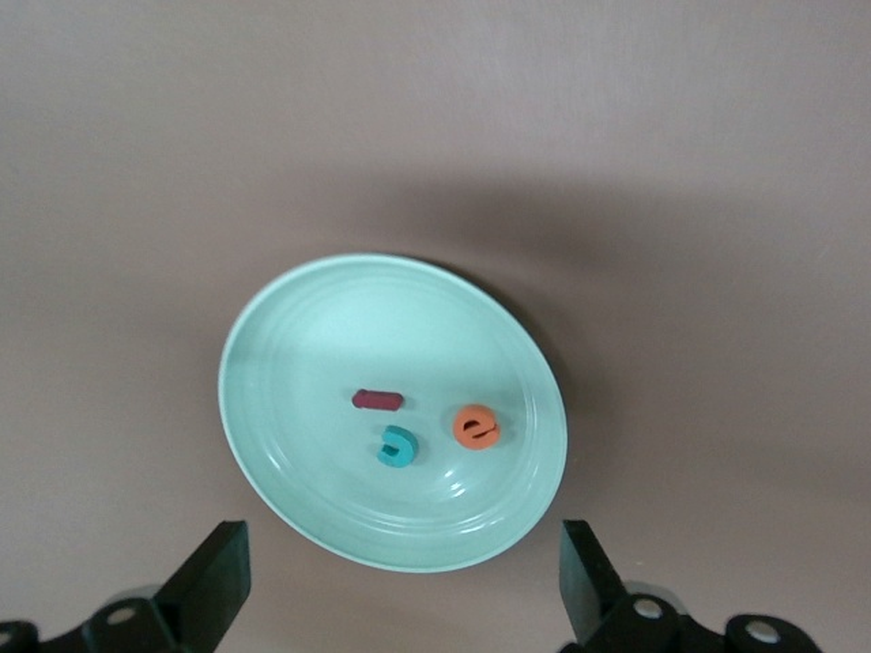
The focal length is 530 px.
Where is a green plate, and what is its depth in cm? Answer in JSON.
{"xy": [300, 340], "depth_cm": 30.0}
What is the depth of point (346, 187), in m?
0.27
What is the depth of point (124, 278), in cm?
31.7
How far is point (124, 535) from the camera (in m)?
0.40
